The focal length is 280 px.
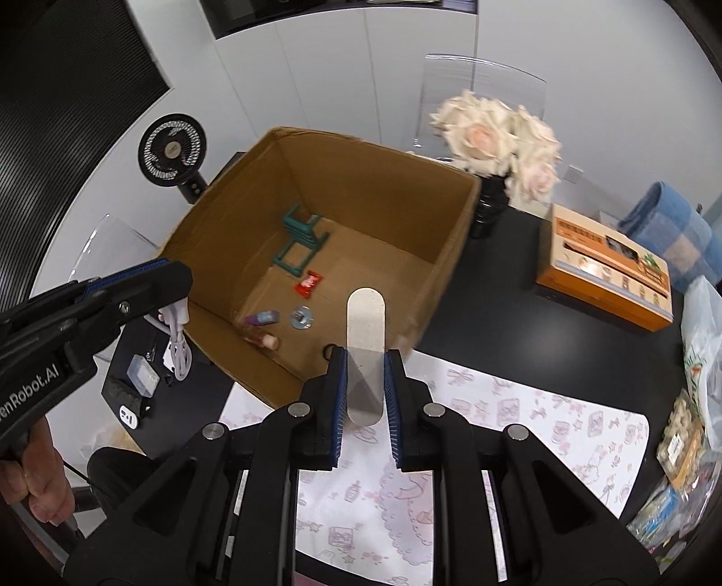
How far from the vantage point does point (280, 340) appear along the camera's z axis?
17.30 inches

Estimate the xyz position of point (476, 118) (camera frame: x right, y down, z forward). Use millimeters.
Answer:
(152, -231, 298)

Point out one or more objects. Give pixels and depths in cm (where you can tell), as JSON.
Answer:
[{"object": "orange carton", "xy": [605, 266]}, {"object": "cable", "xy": [178, 347]}, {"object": "box", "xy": [451, 253]}, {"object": "pale nail file", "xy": [366, 325], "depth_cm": 12.2}, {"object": "blue towel", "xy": [677, 230]}, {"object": "patterned mat", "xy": [519, 415], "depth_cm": 36.0}]

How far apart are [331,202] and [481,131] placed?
255 mm

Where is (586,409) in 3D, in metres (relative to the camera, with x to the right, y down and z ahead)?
(0.389, 0.202, 0.338)

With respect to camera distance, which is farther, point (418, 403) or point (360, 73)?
point (360, 73)

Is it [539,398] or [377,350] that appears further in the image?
[539,398]

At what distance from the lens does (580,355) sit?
1.228 ft

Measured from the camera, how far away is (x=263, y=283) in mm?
473

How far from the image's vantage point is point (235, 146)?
1.318m

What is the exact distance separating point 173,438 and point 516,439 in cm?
59.9

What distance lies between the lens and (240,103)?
1.057 m

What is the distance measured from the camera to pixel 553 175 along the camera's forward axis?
0.282m

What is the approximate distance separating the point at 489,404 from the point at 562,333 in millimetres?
181

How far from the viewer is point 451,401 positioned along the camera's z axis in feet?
1.262

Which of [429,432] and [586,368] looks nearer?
[429,432]

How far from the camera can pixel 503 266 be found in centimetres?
45.4

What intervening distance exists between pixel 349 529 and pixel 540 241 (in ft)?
1.980
